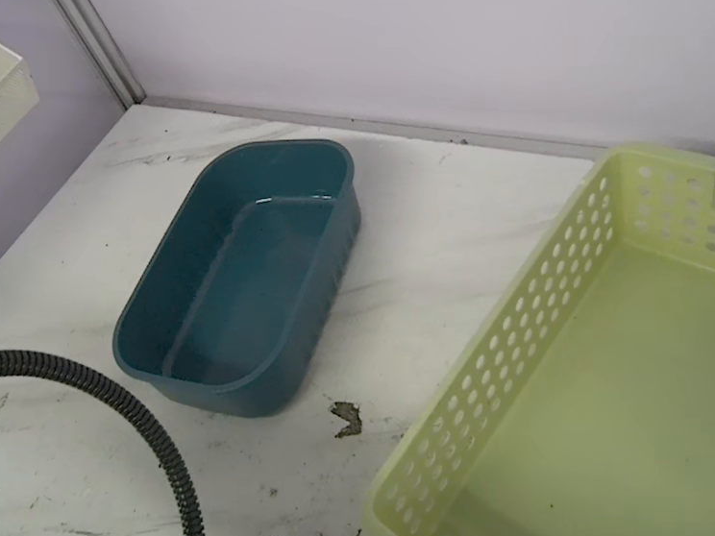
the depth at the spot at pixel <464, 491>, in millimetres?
It's roughly 425mm from the lens.
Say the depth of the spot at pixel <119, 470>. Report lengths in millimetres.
Its depth is about 513mm.
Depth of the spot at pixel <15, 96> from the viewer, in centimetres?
63.4cm.
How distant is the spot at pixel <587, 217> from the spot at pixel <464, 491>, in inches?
It's about 7.3in.
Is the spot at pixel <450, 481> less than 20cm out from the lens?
Nope.
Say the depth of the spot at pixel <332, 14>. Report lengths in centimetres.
Its depth is about 63.2cm.
